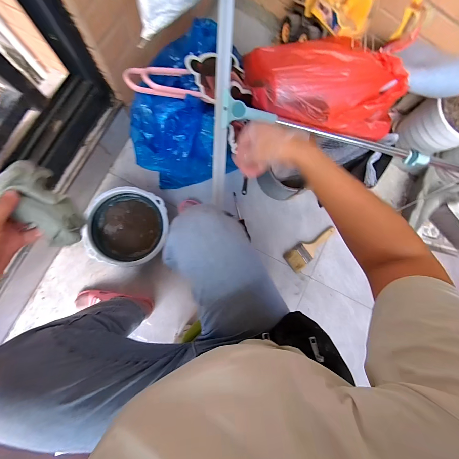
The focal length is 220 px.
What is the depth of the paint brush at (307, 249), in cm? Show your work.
Opposite edges: (287, 263), (335, 228)
Real span parallel to the image plane ≈ 21.2 cm
Span in pixels = √((335 − 287)² + (263 − 228)²) = 59 px
Distance from the camera = focal length × real span ÷ span in pixels = 220 × 21.2 ÷ 59 = 79.1 cm
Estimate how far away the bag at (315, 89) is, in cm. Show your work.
Opposite edges: (243, 57), (396, 101)
Real span parallel to the image plane ≈ 38.3 cm
Span in pixels = √((396 − 243)² + (101 − 57)²) = 159 px
Distance from the camera = focal length × real span ÷ span in pixels = 220 × 38.3 ÷ 159 = 53.0 cm
